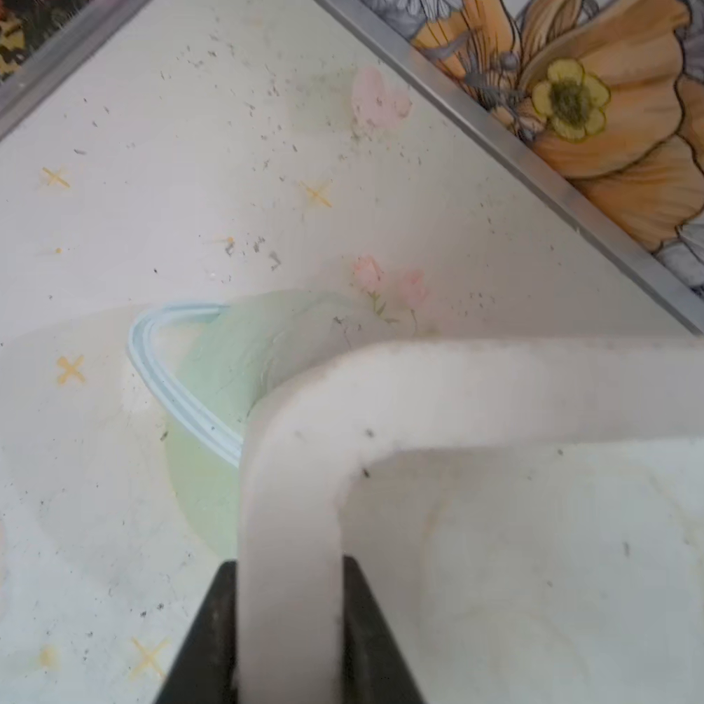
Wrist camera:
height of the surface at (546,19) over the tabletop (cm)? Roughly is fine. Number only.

8

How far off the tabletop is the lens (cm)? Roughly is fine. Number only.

34

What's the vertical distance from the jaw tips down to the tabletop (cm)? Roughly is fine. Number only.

24

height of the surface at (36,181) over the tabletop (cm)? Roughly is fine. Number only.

0

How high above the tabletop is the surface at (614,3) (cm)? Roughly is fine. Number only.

12

